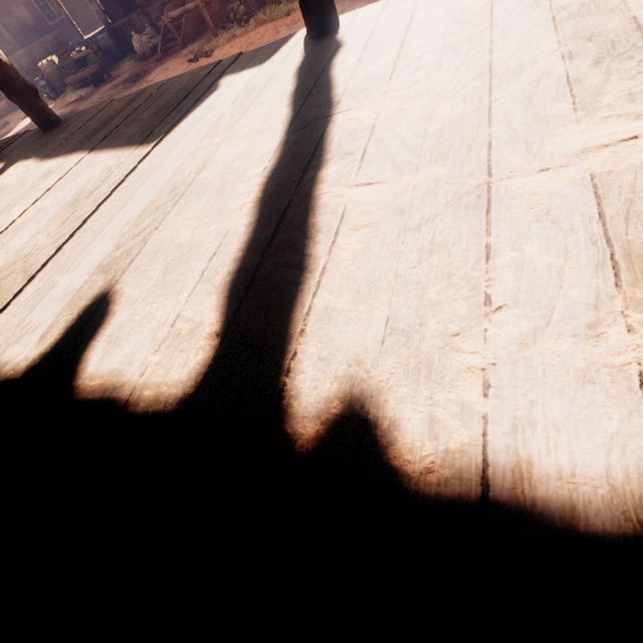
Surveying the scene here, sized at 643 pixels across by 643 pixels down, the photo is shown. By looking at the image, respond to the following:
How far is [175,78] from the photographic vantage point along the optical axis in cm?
353

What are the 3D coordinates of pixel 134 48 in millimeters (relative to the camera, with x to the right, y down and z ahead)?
(-7759, -11295, 13312)

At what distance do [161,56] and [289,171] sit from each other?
13737 millimetres

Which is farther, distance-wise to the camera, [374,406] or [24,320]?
[24,320]

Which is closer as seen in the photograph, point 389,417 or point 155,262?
point 389,417

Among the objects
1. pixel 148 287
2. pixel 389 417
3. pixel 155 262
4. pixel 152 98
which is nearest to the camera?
pixel 389 417

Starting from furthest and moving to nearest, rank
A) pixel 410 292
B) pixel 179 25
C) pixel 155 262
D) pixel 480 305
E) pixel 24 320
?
pixel 179 25 → pixel 24 320 → pixel 155 262 → pixel 410 292 → pixel 480 305

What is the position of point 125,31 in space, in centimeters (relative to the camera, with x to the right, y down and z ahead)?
(-781, -1153, 1279)

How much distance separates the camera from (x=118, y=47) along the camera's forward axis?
13.1 meters

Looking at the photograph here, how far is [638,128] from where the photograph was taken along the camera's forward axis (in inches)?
37.9

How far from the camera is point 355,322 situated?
2.98ft

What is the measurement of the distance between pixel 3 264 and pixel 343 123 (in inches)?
88.8

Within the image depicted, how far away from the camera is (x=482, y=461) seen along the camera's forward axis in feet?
2.05

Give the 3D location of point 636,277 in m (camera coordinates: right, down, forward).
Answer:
(0.70, -0.10, 0.72)

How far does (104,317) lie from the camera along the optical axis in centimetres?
130

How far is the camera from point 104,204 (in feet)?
6.82

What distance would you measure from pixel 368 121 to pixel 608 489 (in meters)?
1.61

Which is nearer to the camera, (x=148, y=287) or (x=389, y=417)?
(x=389, y=417)

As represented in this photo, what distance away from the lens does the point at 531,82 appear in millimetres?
1295

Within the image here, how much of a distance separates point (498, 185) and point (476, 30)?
1.39 m

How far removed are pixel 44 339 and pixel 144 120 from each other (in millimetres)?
2533

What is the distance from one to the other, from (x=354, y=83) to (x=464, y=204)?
131cm

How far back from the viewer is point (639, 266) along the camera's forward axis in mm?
730
